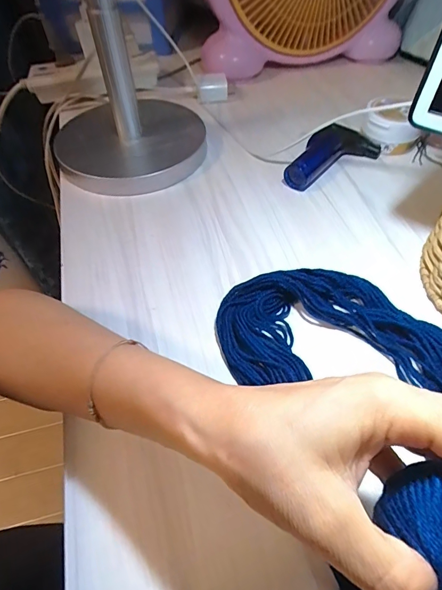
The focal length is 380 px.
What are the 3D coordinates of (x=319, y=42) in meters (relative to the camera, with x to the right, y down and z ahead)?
(0.153, -0.391, 0.586)

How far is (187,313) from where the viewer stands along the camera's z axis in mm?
314

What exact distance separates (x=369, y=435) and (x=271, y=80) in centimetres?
59.6

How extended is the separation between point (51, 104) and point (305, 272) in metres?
0.473

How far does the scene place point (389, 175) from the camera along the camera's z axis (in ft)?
1.399

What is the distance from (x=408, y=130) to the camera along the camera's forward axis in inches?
16.89

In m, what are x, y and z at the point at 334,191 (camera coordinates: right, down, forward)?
(0.122, -0.112, 0.407)

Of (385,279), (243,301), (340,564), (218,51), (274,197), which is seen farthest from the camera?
(218,51)

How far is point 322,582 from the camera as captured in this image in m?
0.198

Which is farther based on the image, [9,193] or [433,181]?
[9,193]

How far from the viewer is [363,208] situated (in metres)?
0.391

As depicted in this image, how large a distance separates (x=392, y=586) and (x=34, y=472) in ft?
3.630

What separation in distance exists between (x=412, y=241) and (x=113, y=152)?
334 mm

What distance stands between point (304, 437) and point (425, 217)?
32.7cm

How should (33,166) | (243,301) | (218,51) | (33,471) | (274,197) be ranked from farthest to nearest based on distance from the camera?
(33,471), (33,166), (218,51), (274,197), (243,301)

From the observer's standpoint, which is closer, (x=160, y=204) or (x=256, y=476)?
(x=256, y=476)

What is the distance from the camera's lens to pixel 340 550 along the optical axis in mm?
123

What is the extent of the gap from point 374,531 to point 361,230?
31.1cm

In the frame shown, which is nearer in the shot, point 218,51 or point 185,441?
point 185,441

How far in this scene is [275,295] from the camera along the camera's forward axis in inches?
11.83

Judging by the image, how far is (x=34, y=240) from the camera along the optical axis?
801 mm

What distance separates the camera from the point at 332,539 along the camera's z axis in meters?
0.123

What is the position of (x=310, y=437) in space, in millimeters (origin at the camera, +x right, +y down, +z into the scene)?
(33, 53, 140)
